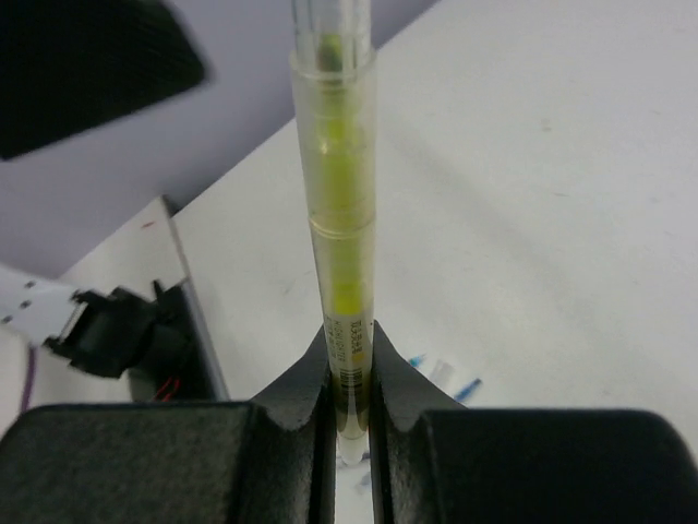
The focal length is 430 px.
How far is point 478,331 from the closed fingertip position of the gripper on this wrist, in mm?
274

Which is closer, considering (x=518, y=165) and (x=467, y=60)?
(x=518, y=165)

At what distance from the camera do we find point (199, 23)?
546mm

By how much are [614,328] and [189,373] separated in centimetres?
44.0

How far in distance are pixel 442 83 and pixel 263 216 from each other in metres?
0.295

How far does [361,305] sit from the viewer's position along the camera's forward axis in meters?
0.087

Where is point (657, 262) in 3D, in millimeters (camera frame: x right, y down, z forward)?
(253, -5, 358)

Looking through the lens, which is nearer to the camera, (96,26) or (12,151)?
(96,26)

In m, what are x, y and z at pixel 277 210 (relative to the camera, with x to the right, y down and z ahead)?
(-0.108, -0.079, 0.580)

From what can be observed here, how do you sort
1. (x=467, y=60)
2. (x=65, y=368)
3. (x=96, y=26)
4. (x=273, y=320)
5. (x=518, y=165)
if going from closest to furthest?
(x=96, y=26)
(x=518, y=165)
(x=273, y=320)
(x=467, y=60)
(x=65, y=368)

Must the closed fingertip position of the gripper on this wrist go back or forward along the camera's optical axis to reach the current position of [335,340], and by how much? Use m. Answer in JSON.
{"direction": "back", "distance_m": 0.055}

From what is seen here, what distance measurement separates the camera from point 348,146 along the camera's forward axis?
0.067m

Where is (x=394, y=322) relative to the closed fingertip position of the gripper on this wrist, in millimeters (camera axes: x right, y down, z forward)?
(38, 36, 286)

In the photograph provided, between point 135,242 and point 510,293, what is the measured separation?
561 mm

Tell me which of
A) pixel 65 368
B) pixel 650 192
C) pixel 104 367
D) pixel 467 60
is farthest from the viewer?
pixel 65 368

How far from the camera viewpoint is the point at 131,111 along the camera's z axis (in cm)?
7.9

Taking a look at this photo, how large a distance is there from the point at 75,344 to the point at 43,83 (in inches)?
15.58

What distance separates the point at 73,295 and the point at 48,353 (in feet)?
1.072

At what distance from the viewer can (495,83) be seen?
20.44 inches

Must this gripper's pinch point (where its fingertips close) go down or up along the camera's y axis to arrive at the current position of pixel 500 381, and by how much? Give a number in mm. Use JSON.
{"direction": "down", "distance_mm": 79}

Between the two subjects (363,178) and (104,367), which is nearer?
(363,178)

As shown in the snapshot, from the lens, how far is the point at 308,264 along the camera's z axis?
517 mm

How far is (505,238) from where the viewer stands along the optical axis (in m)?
0.425

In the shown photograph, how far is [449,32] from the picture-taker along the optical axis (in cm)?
59.5

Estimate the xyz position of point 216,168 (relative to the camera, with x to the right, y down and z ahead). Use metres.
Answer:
(-0.232, -0.164, 0.702)

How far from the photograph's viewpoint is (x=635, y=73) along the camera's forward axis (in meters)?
0.446

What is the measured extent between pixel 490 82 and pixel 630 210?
0.238 meters
